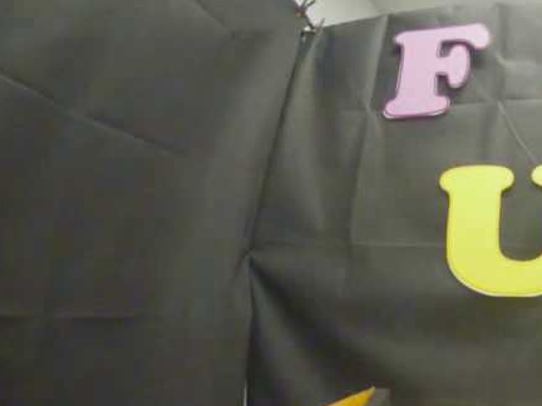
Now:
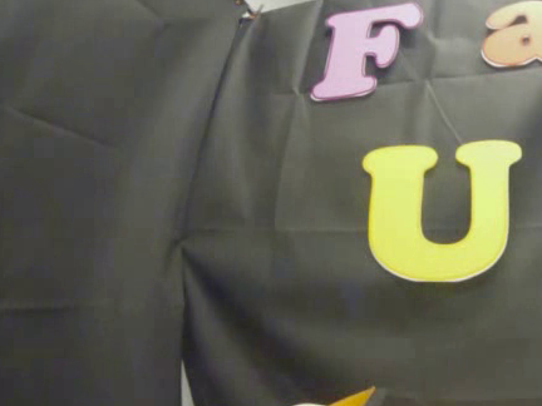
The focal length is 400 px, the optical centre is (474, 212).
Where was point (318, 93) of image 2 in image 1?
[390, 110]
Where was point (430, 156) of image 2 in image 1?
[507, 176]
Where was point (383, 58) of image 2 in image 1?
[454, 78]
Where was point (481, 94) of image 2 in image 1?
out of view
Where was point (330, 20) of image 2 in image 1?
[398, 38]
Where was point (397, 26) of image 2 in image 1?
[466, 47]
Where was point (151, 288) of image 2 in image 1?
[219, 298]
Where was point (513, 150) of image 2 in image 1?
out of view
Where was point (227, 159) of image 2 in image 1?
[299, 172]
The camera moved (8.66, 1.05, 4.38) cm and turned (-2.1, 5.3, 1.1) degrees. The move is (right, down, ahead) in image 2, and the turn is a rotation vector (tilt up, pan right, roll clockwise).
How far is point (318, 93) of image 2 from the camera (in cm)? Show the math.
Match in image 1: (390, 110)
Lens distortion: too large to triangulate
Depth ≈ 98.4 cm
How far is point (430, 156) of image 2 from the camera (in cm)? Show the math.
Match in image 1: (507, 176)
Lens distortion: too large to triangulate
Depth ≈ 88.9 cm
